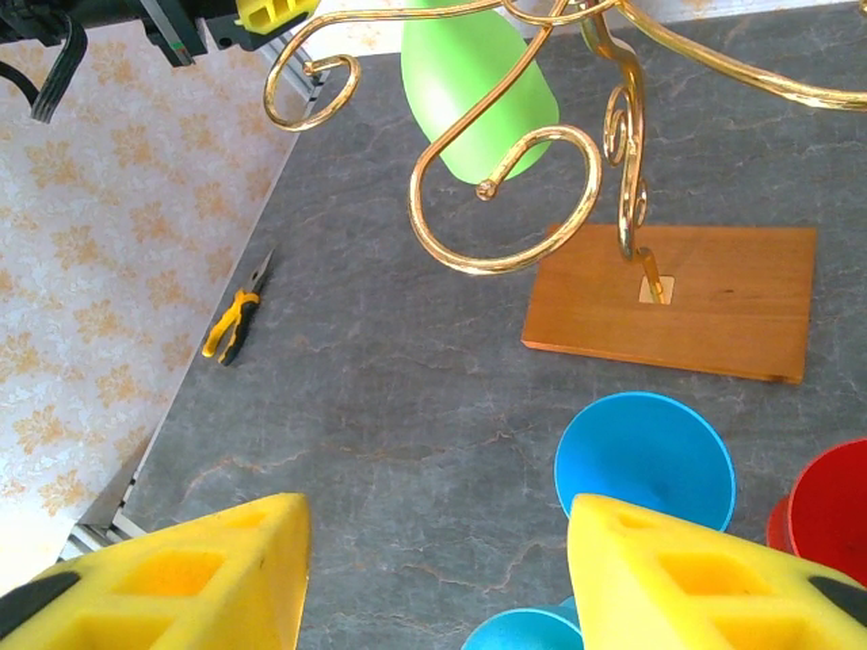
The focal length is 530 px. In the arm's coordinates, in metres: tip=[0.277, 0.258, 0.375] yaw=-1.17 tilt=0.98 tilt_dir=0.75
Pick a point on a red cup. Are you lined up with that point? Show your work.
Red cup: at (817, 524)
Where the gripper would land if it went straight down: (667, 558)
Gap right in the picture ≈ 0.084 m
Gap up in the picture ≈ 0.012 m
Picture right, in the arm's axes = (cos(yaw), sin(yaw)) = (cos(-1.17), sin(-1.17)) = (0.390, -0.921)
Picture up, in the arm's axes = (-sin(yaw), cos(yaw)) = (0.921, 0.390)
Move = gap right × picture right + gap up × picture up = 0.084 × (0.390, -0.921) + 0.012 × (0.921, 0.390) = (0.044, -0.073) m
New position = tip + move = (0.277, 0.258) + (0.044, -0.073) = (0.321, 0.185) m
Length of the move = √(0.044² + (-0.073)²) = 0.085 m
Lined up (within 0.02 m)? 0.085 ≥ 0.02, so no
